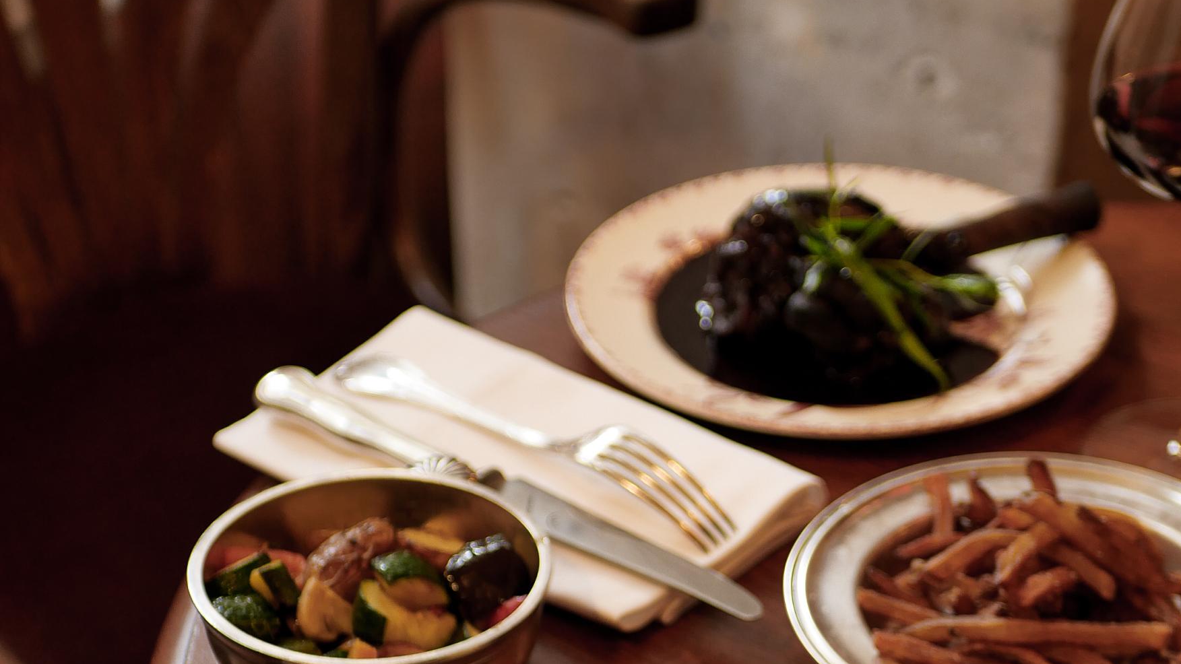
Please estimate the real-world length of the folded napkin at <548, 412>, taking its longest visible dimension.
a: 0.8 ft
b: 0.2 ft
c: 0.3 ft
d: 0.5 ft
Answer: a
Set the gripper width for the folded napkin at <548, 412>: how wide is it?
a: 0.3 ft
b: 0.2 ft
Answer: a
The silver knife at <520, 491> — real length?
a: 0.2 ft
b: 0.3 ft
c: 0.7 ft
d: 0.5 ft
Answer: c
